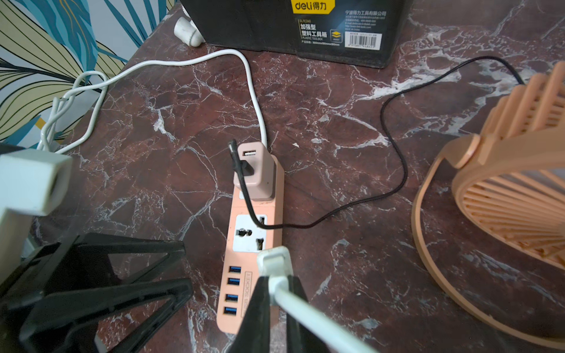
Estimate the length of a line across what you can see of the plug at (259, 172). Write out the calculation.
Real size ≈ 5.2 cm
Opposite edges: (252, 142), (267, 200)
Apparent size = √((267 - 252)² + (200 - 142)²) = 60 px
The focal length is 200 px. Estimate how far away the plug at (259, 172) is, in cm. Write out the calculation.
Distance from the camera = focal length · real size / apparent size = 200 · 5.2 / 60 = 17.3 cm
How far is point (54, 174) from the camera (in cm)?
11.0
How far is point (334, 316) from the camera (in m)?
0.179
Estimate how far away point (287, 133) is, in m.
0.265
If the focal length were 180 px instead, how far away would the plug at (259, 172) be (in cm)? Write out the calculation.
Distance from the camera = focal length · real size / apparent size = 180 · 5.2 / 60 = 15.6 cm
